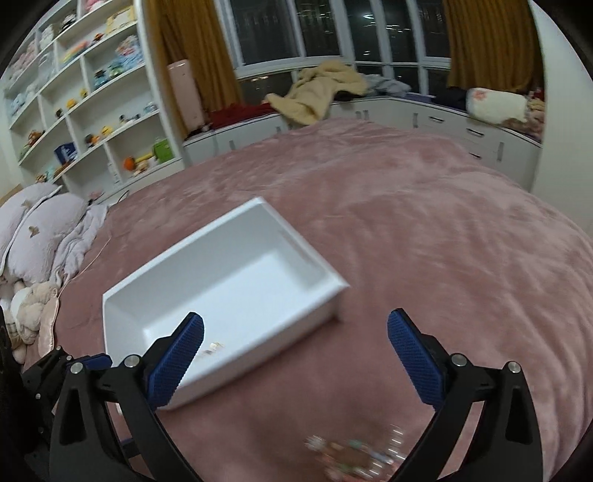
Input: Compute the depth of the pink bedspread at <426, 230> in camera coordinates. Measure in centimeters.
Output: 35.5 cm
Input: Give me the range from the camera to the spot at pixel <181, 222>. Measure in centimeters.
Output: 53.9 cm
Input: Tell me how far into the scene the spot at pixel <228, 260> sits, measured from the camera. Measure in centimeters.
Output: 34.1 cm
Input: closest to cam between the spot at pixel <449, 99> and the spot at pixel <321, 210>?
Output: the spot at pixel <321, 210>
